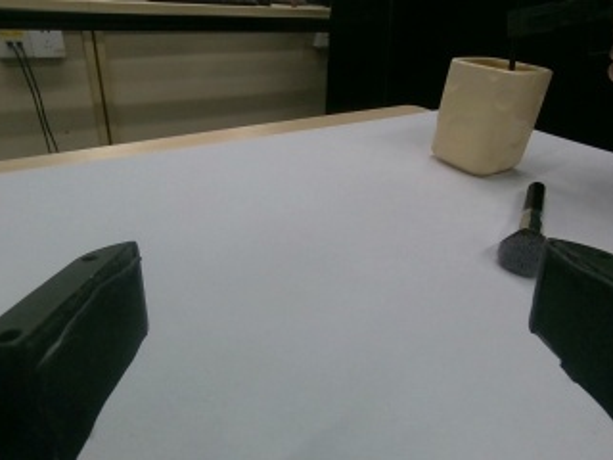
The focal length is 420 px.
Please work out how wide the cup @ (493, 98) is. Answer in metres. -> 0.096 m.
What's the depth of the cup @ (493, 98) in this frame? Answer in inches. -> 15.9 in.
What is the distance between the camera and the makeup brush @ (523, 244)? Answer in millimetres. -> 289 mm.
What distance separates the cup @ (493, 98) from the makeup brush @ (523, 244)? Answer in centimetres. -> 18.2 cm.
